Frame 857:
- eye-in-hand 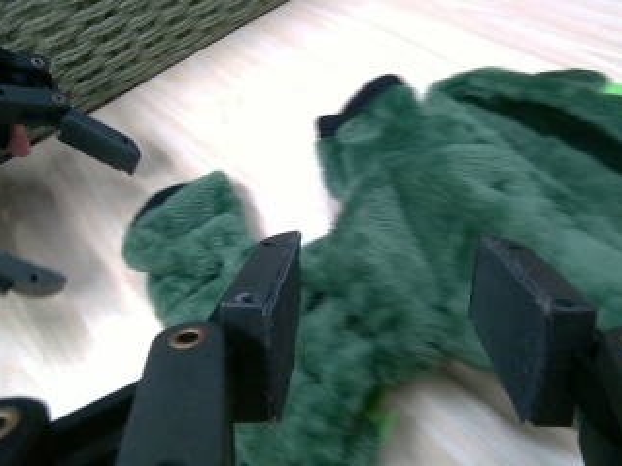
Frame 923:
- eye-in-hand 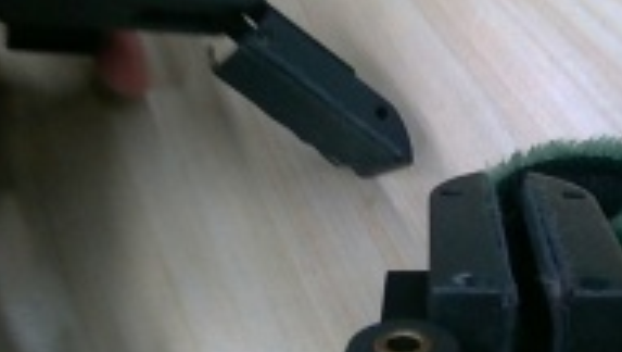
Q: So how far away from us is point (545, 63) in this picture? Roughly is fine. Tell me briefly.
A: It's about 0.16 meters away.
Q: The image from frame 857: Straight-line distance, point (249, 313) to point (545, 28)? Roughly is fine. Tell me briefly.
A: Around 0.30 meters, point to point.
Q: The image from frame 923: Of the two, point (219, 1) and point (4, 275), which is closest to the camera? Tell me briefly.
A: Going with point (219, 1).
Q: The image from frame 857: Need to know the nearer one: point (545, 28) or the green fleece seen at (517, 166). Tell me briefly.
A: Should be the green fleece seen at (517, 166).
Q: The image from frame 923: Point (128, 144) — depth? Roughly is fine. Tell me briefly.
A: Around 0.19 meters.
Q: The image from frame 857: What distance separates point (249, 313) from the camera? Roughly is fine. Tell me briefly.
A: Roughly 0.07 meters from the viewpoint.
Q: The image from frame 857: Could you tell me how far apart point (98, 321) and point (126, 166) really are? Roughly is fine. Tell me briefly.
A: About 0.09 meters.
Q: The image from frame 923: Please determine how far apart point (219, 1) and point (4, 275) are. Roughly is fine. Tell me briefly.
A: Close to 0.09 meters.
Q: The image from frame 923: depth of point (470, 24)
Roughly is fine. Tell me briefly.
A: 0.18 meters or so.
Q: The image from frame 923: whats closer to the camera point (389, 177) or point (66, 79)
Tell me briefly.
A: Point (389, 177) is closest.
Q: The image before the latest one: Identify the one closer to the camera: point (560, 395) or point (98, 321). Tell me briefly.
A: Point (560, 395) is closer to the camera.
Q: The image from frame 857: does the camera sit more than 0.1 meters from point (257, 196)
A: yes
